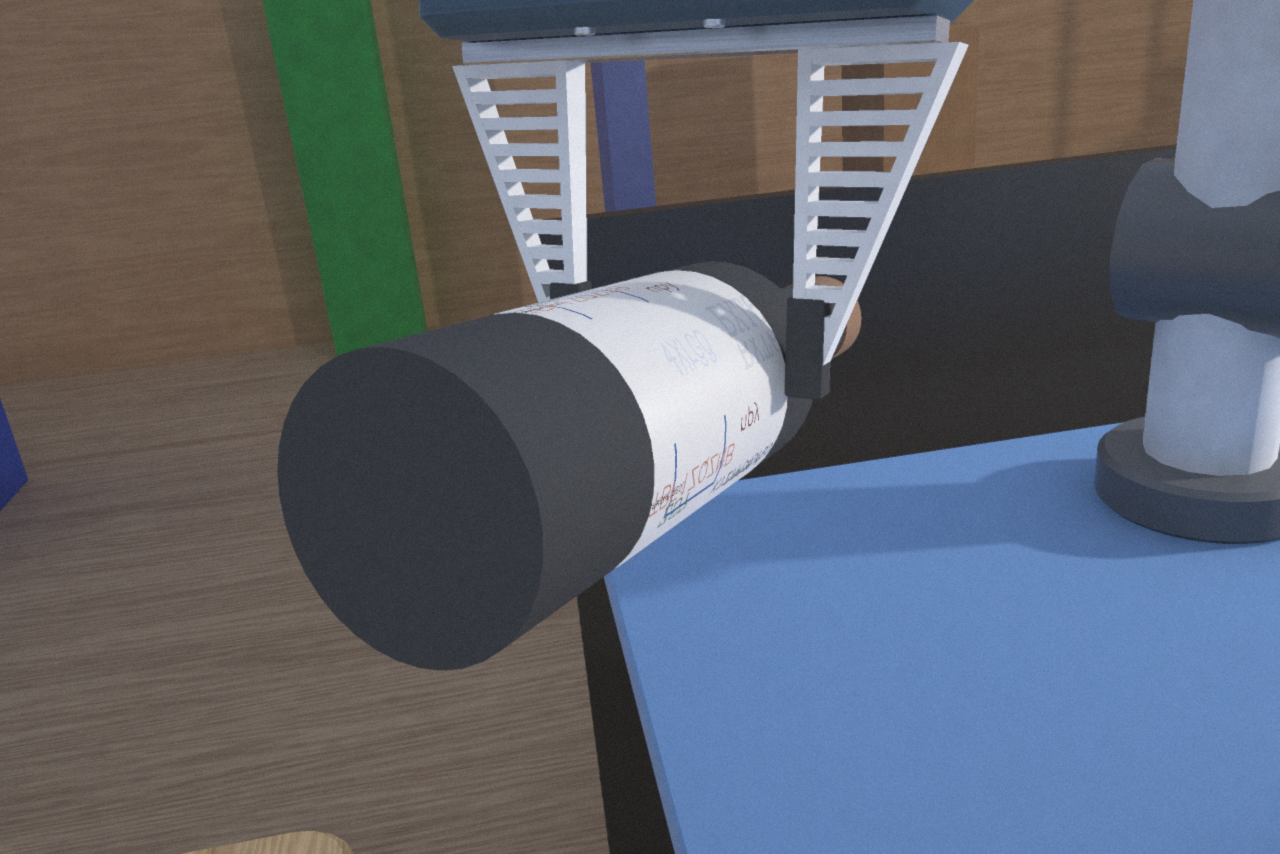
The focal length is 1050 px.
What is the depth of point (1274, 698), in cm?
51.4
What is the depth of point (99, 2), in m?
2.866
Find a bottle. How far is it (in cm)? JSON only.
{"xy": [529, 452], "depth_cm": 17.4}
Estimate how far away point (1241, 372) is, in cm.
62.8
